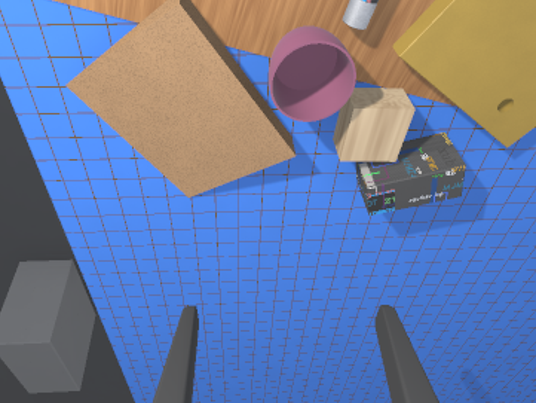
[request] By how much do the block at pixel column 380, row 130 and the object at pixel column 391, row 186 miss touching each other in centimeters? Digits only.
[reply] 0.5
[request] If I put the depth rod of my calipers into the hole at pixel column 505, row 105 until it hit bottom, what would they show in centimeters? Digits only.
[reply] 0.6
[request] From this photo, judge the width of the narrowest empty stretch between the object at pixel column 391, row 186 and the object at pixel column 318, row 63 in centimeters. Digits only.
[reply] 6.3
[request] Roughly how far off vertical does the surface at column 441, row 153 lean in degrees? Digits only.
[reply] 0
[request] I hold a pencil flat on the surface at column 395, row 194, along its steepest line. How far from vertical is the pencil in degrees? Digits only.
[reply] 90
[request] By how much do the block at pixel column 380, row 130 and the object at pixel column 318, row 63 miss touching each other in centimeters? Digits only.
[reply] 1.3
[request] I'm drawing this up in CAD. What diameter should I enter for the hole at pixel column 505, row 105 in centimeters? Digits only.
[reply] 1.0
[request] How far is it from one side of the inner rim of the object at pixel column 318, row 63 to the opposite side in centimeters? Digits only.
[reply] 4.5
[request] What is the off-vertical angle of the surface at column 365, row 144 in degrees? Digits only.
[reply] 90
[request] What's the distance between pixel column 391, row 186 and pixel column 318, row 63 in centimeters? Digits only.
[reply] 9.4
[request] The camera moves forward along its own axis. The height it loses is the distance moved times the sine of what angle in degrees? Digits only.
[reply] 47
